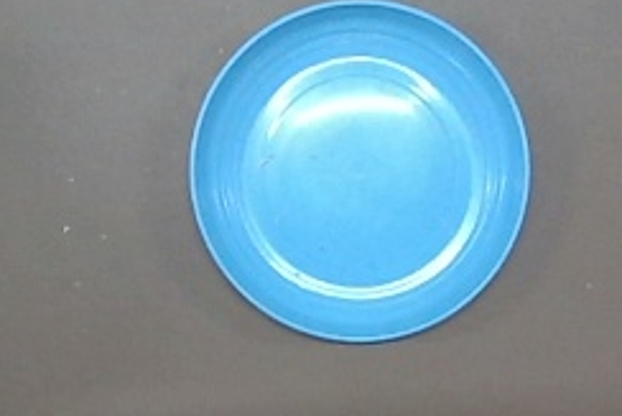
the blue plate located at [358, 144], width
(A) 30.0 centimeters
(B) 19.9 centimeters
(C) 68.7 centimeters
(D) 45.4 centimeters
B

What distance separates the blue plate located at [358, 144] from the camera?
(A) 258.6 centimeters
(B) 59.3 centimeters
(C) 123.9 centimeters
B

